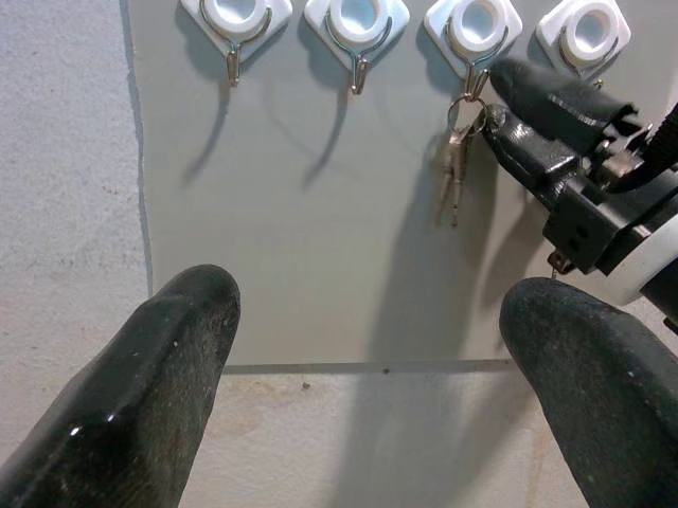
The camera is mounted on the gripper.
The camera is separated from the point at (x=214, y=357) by 86 mm.
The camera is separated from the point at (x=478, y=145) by 240 mm.
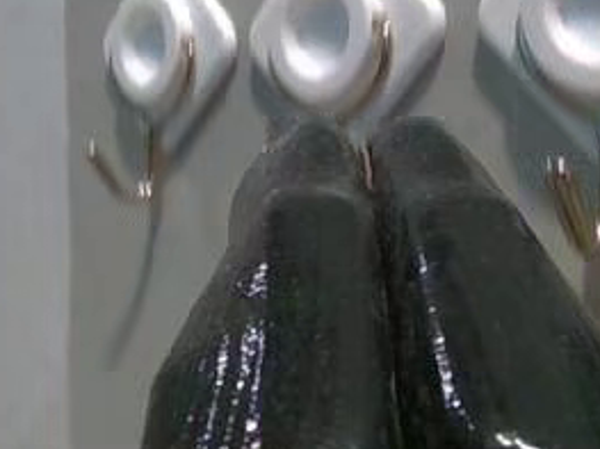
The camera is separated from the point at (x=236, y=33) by 213 mm.
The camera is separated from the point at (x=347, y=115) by 186 mm.
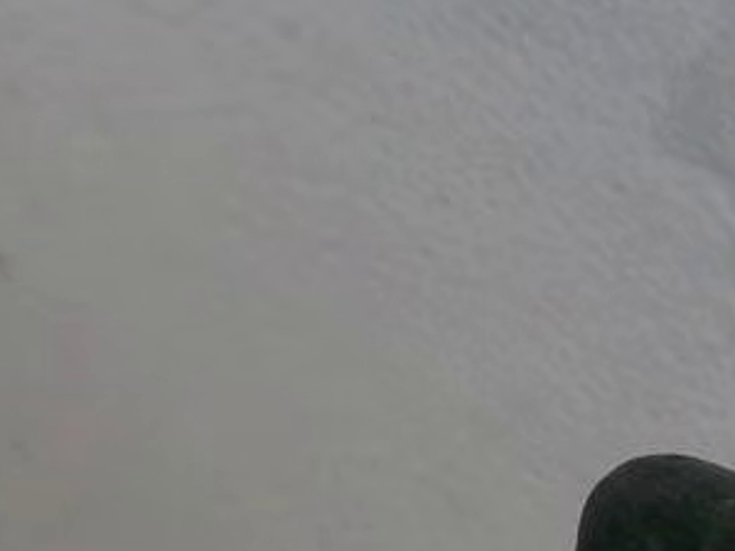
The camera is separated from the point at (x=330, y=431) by 315 mm.
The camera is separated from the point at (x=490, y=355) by 295 mm.
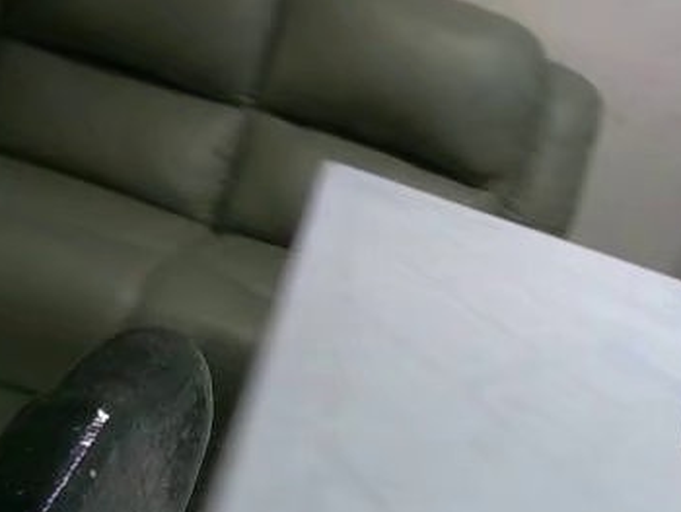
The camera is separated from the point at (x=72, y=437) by 70 mm.
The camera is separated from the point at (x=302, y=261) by 502 mm.
